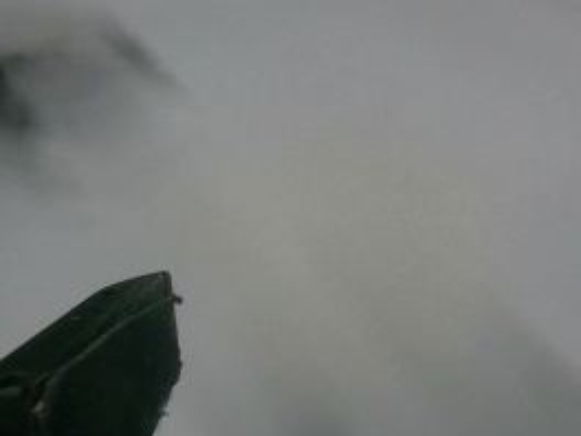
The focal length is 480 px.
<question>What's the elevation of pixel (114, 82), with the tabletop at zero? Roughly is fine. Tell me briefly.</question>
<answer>Pixel (114, 82) is 0 mm above the tabletop.</answer>
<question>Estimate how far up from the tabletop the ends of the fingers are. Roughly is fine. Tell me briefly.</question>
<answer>The tool tip's height over the tabletop is 84 mm.</answer>
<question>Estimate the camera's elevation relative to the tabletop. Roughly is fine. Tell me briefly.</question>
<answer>The lens's height over the tabletop is 178 mm.</answer>
